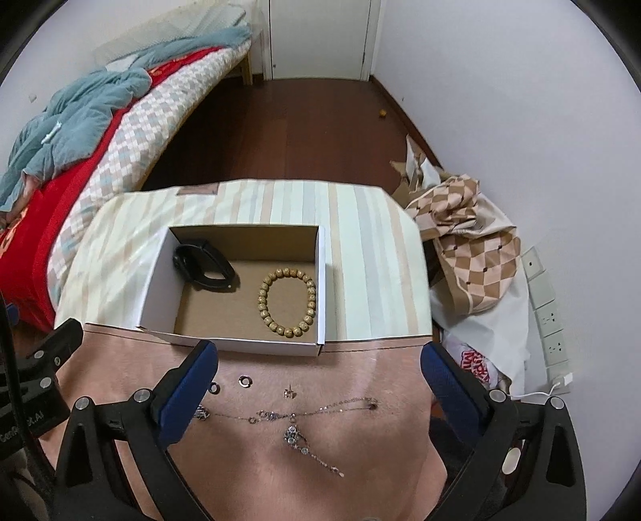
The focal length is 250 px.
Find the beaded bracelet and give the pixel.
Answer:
[286,302]

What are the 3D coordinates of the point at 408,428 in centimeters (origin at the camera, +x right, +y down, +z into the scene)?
(9.8, 17.2, 21.9)

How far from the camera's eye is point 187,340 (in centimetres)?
20.8

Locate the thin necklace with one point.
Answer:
[296, 412]

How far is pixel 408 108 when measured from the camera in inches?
48.18

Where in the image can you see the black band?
[204, 268]

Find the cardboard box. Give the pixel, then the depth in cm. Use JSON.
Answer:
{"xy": [244, 281], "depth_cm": 29.2}

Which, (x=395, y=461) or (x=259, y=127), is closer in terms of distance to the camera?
(x=395, y=461)

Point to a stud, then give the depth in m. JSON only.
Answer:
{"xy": [289, 392], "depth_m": 0.235}

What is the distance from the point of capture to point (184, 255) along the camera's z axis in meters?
0.26

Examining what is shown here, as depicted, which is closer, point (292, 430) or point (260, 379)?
point (292, 430)

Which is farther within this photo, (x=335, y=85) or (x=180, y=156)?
(x=335, y=85)

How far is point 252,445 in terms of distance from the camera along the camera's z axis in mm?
205

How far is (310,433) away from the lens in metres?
0.22

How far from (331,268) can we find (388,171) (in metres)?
0.97

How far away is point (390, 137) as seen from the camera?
1.24 metres

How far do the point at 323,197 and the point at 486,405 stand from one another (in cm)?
33.8

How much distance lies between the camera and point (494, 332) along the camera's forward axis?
52.8 centimetres

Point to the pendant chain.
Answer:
(292, 436)

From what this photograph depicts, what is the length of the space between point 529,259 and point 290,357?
2.446 feet

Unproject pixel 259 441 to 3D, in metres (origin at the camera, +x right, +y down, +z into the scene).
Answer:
(-0.063, 0.176, 0.208)

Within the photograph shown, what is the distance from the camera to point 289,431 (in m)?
0.21

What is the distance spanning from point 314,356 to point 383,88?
81.61 inches
